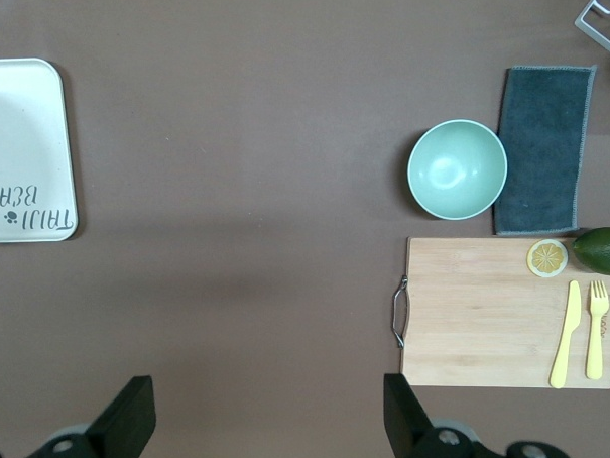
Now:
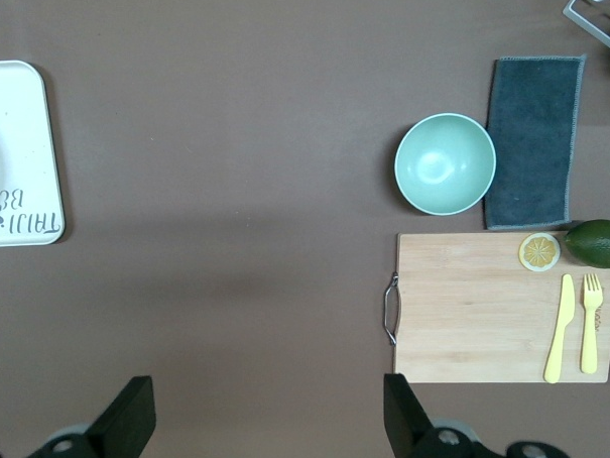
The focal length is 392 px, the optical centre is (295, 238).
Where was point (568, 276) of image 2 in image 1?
[575, 283]
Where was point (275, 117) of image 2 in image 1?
[290, 120]
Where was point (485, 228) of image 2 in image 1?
[494, 233]
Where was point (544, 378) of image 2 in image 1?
[550, 383]
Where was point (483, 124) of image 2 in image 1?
[494, 131]
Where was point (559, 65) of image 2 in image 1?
[569, 75]
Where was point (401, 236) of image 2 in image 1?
[412, 240]
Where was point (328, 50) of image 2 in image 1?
[343, 55]
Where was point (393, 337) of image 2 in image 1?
[401, 340]
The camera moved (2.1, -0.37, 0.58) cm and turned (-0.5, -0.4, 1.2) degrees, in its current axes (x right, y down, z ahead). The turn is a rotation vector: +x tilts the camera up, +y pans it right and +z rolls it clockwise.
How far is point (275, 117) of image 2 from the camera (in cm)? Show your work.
In image 1: (290, 120)
Lens distortion: small
With the camera's turn undone = (290, 120) rotated by (0.5, 0.4, -1.2) degrees = (290, 116)
Disparity in x = 290 - 275 = 15 px
Pixels from centre = 290 - 295 = -5 px
Depth = (focal length · move right - pixels from centre · move ahead) / disparity = (392 · 2.1 - (-5) · 0.58) / 15 = (823.2 - (-2.9)) / 15 = 826.1 / 15 = 55.1 cm
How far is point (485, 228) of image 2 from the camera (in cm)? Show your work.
In image 1: (494, 233)
Lens distortion: small
With the camera's turn undone = (494, 233) rotated by (0.5, 0.4, -1.2) degrees = (497, 225)
Disparity in x = 497 - 485 = 12 px
Pixels from centre = 497 - 295 = 202 px
Depth = (focal length · move right - pixels from centre · move ahead) / disparity = (392 · 2.1 - 202 · 0.58) / 12 = (823.2 - 117.16) / 12 = 706.04 / 12 = 58.8 cm
